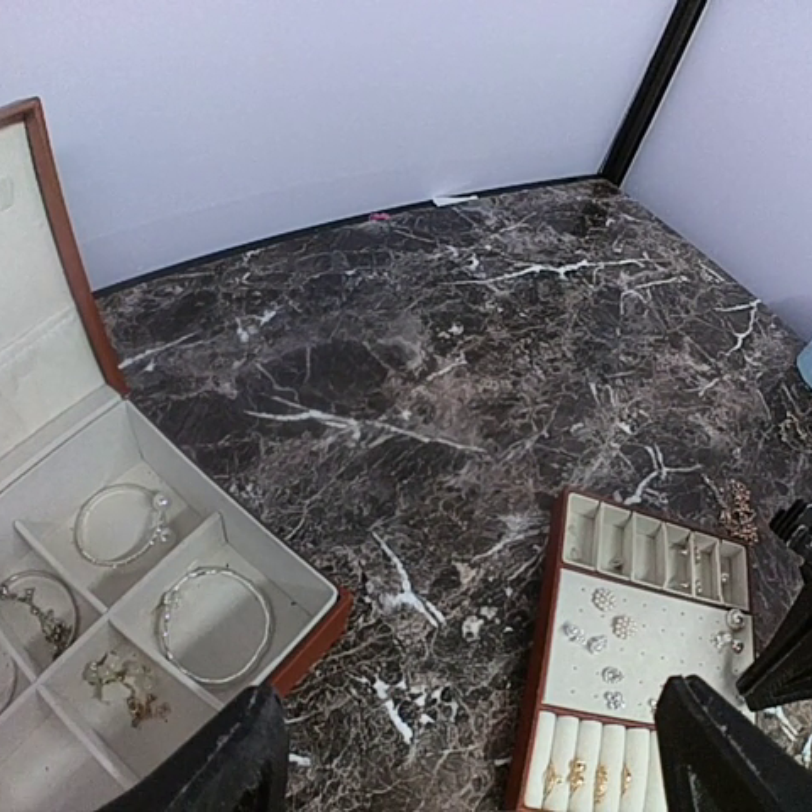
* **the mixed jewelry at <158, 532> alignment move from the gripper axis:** 0.180 m to the left, 0.101 m down
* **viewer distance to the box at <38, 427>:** 0.261 m
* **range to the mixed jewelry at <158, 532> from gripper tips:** 0.275 m
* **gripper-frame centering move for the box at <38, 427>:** 0.237 m to the left, 0.028 m down
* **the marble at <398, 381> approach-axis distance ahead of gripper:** 0.346 m
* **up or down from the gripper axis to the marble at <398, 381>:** down
